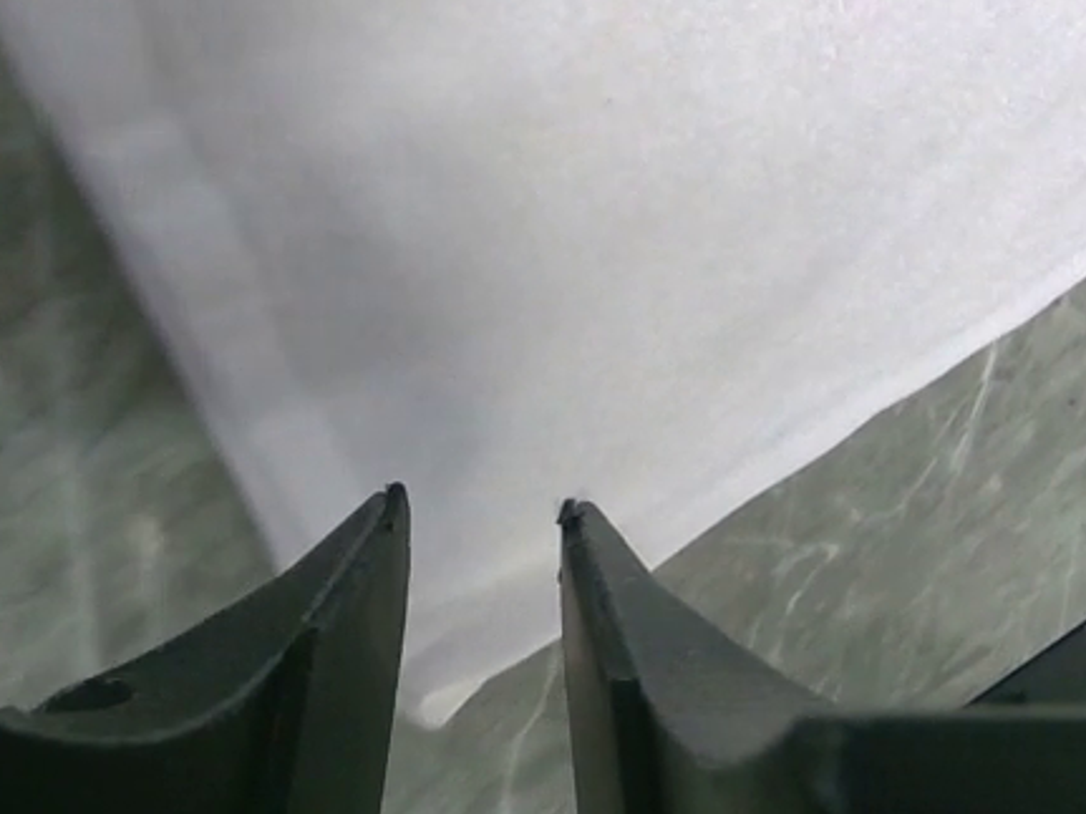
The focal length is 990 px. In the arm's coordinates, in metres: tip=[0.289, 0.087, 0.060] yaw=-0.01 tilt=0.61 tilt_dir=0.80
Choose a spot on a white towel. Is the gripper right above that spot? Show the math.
White towel: pixel (545, 144)
Going straight down, the gripper lands at: (382, 390)
Error right in the image ≈ 0.033 m
Error up in the image ≈ 0.044 m
Image right, in the arm's axes = (cos(yaw), sin(yaw)) = (cos(-0.01), sin(-0.01)) = (1.000, -0.010)
Image up, in the arm's axes = (-sin(yaw), cos(yaw)) = (0.010, 1.000)
Move = error right × image right + error up × image up = 0.033 × (1.000, -0.010) + 0.044 × (0.010, 1.000) = (0.033, 0.044) m
Target = tip + move = (0.289, 0.087) + (0.033, 0.044) = (0.322, 0.131) m
Distance to move = √(0.033² + 0.044²) = 0.055 m
Lined up (within 0.02 m)? 0.055 ≥ 0.02, so no
